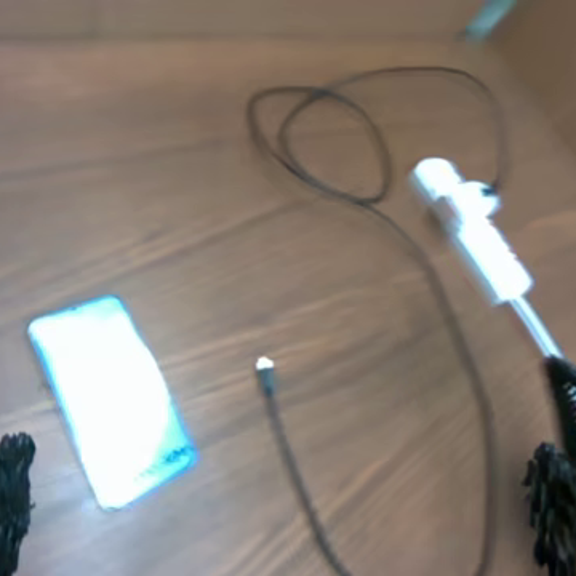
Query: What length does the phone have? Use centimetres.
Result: 15.9 cm
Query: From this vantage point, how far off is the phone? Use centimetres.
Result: 40.1 cm
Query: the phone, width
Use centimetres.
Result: 7.8 cm
